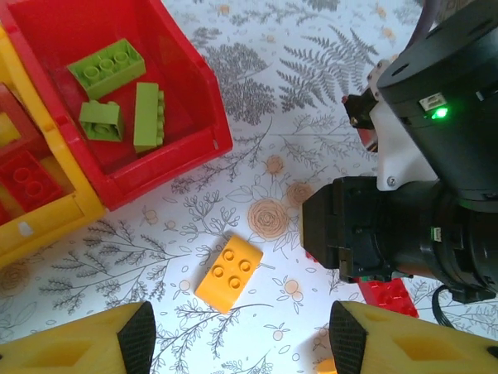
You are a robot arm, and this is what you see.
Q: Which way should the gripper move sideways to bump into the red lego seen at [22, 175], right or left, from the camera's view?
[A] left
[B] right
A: A
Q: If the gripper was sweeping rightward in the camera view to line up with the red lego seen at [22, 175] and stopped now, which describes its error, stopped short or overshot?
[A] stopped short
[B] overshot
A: B
